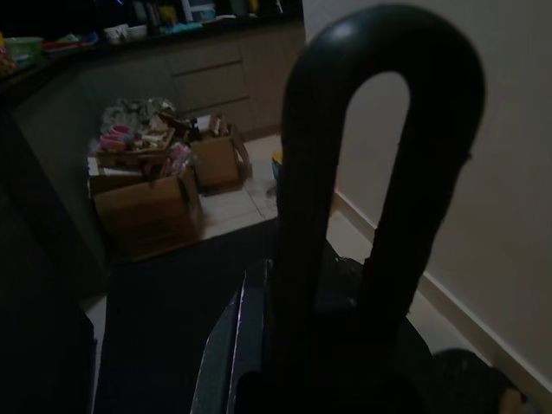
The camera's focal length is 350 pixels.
How far from the surface at (205,379) is the surface at (444,307), in millimetres? Return JSON.
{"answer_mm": 1100}
More than 30 millimetres between the camera and the surface at (318,53)? Return JSON.
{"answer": true}
What is the depth value of the surface at (251,296), in millimetres? Return JSON.
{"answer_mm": 84}
